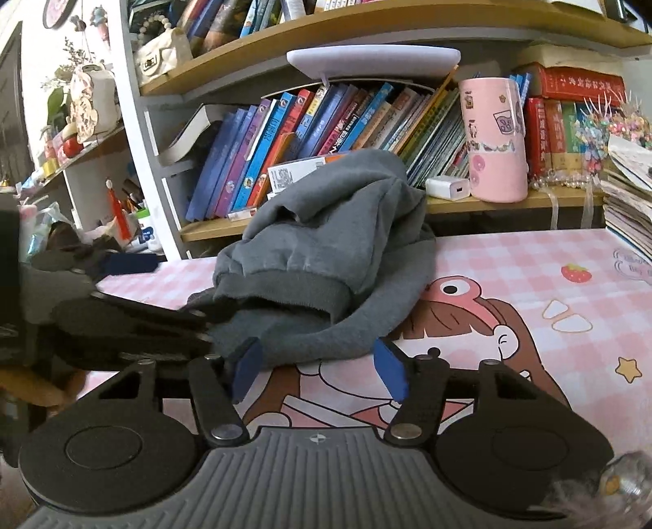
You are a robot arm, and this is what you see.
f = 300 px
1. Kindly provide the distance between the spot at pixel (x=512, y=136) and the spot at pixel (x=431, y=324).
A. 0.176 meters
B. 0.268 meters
B. 0.268 meters
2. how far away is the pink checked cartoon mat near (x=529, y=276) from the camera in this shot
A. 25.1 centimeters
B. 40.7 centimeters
A. 25.1 centimeters
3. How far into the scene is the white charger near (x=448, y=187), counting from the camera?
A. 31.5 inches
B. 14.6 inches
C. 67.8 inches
B. 14.6 inches
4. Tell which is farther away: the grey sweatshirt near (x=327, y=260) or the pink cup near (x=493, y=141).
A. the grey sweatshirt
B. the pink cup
B. the pink cup
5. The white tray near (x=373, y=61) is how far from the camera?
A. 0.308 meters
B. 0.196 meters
A. 0.308 meters
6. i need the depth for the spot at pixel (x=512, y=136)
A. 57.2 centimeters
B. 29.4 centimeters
B. 29.4 centimeters
